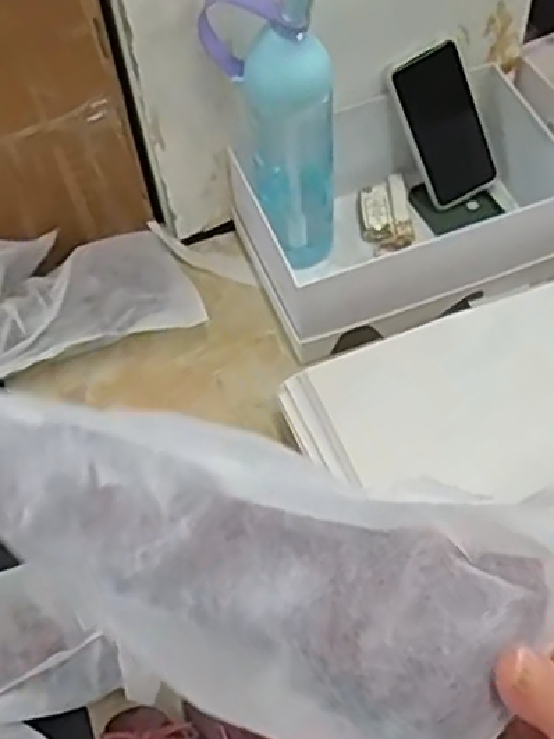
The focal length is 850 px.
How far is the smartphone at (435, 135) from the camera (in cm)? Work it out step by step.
Edge pixels: (419, 53), (468, 199)
Physical size parallel to the image plane ~ 16.2 cm
Size in pixels = sqrt((468 - 419)**2 + (199 - 53)**2) = 154 px
Depth = focal length * physical size / size in pixels = 850 * 16.2 / 154 = 89.4 cm
